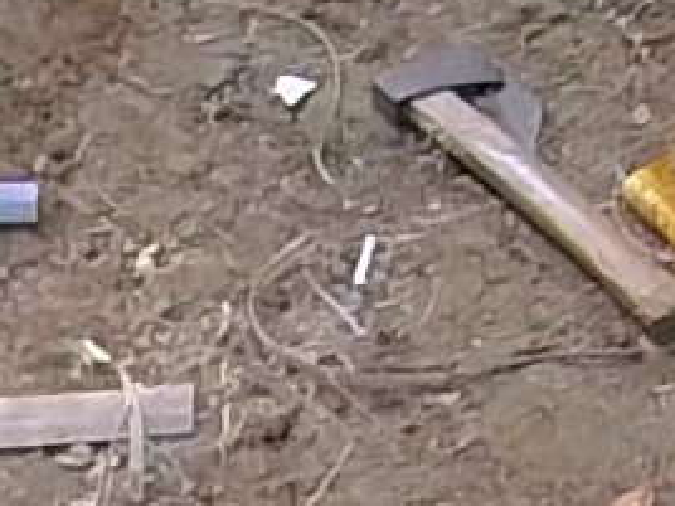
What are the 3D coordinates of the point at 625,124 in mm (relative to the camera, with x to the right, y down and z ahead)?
(189, -85, 941)

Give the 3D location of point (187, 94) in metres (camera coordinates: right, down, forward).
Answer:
(-0.101, -0.107, 1.003)

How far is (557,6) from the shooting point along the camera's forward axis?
3.368 feet

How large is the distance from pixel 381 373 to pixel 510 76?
0.258 meters

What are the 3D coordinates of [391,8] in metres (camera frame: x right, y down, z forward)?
(0.039, -0.174, 1.039)

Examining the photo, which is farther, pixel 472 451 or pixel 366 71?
pixel 366 71

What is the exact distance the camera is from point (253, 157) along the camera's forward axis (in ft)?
3.148

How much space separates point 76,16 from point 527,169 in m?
0.367

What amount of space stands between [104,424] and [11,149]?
0.251 meters

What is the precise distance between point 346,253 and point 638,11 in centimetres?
29.1

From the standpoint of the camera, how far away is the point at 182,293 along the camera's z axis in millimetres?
890

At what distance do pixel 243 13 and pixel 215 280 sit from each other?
9.65 inches

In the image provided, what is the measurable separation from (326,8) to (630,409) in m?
0.401

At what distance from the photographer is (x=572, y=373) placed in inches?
32.12

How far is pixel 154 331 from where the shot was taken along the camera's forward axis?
875 millimetres

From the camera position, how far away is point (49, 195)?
3.143 ft

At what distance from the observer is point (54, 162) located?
0.976 meters

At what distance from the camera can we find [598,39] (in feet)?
3.274

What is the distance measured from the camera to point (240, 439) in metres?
0.813

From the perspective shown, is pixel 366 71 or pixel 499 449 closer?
pixel 499 449

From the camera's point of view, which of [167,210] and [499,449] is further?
[167,210]
